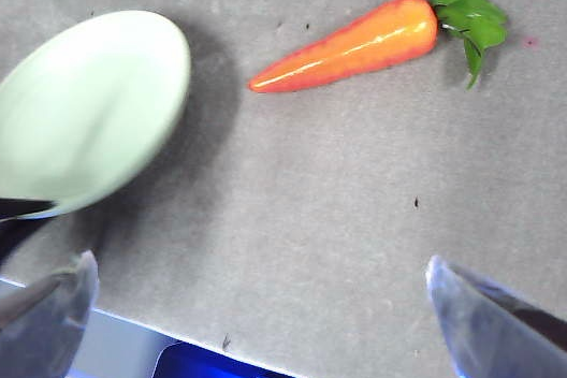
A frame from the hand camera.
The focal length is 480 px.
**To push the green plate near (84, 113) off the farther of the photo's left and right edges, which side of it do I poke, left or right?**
left

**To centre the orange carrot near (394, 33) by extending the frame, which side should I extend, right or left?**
right

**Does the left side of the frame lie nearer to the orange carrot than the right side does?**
no

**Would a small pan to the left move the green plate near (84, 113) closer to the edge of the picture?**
no

